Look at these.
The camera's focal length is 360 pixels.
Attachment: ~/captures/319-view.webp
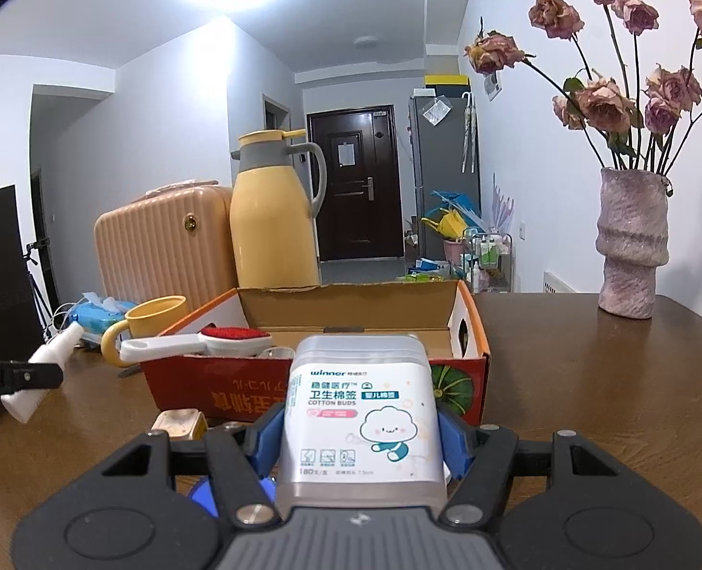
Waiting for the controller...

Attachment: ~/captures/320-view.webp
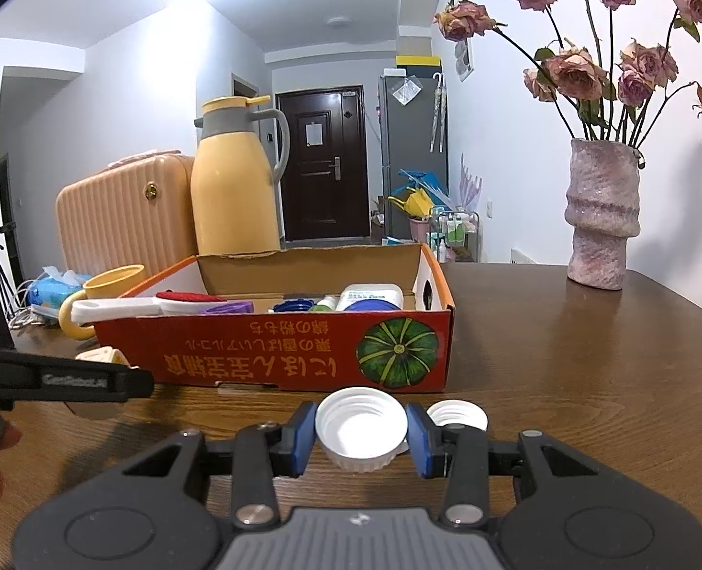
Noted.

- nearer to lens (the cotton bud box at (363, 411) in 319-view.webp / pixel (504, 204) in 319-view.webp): The cotton bud box at (363, 411) in 319-view.webp.
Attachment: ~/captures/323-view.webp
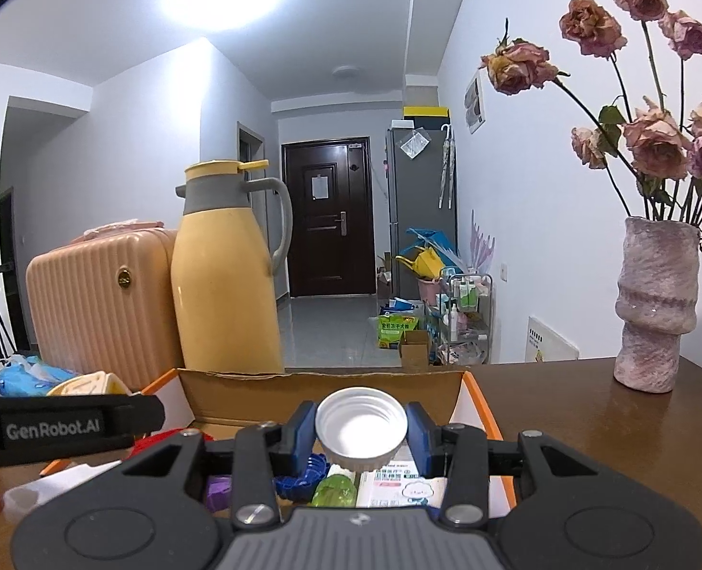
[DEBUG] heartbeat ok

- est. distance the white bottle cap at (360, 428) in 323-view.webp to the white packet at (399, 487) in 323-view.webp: 0.11 m.
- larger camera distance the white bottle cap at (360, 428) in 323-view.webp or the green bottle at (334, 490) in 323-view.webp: The green bottle.
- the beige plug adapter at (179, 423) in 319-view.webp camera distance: 0.25 m.
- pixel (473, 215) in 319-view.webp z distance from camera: 2.29 m.
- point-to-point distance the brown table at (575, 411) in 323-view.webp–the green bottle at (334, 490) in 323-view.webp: 0.31 m.
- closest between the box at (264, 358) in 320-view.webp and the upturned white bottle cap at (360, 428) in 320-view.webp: The upturned white bottle cap.
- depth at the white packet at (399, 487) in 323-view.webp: 0.21 m.
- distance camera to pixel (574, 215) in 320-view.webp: 0.49 m.
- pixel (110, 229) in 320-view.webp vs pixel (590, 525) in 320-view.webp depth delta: 0.48 m.
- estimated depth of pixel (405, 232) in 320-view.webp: 3.09 m.
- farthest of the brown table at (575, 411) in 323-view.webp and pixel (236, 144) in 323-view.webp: Pixel (236, 144) in 323-view.webp.
